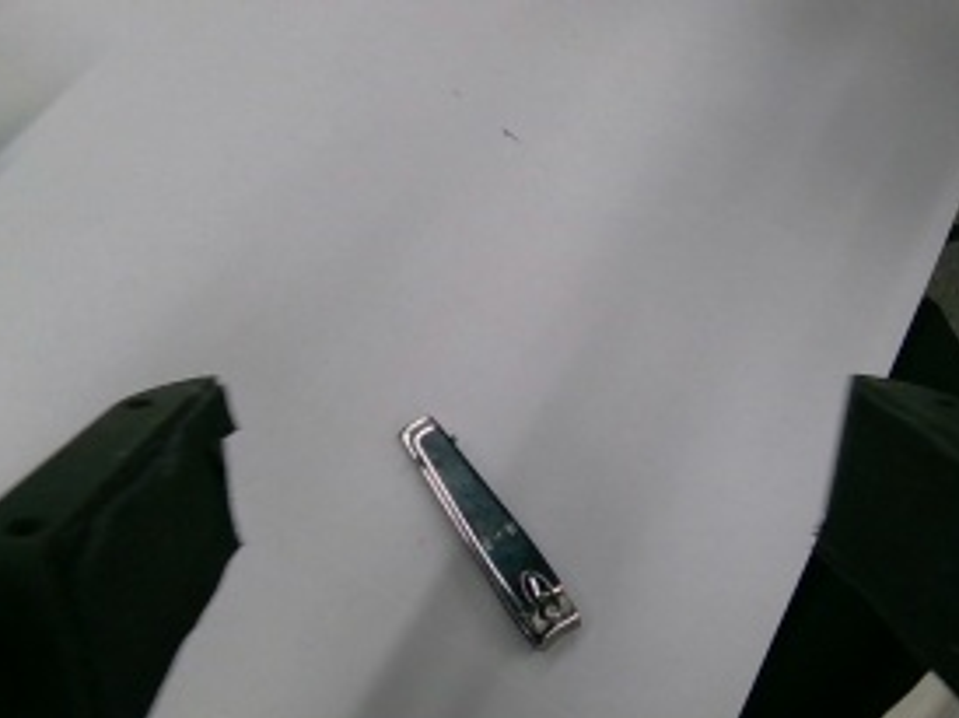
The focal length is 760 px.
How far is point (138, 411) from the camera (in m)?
0.094
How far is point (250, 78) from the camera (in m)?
0.201
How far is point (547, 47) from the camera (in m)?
0.220
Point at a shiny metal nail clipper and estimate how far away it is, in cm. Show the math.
Location: (523, 576)
Edge pixels: (417, 420), (560, 636)
Size in the image = √((560 - 417)² + (636 - 420)²) = 259 px
Physical size ≈ 5.8 cm
Depth = focal length × physical size / size in the image = 760 × 5.8 / 259 = 17.0 cm
